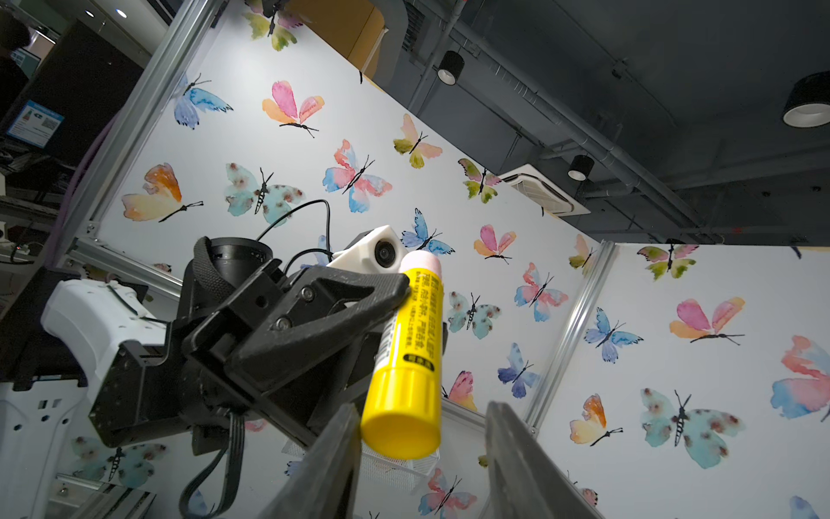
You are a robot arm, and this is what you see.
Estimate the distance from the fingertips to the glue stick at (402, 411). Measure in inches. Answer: About 0.8 inches.
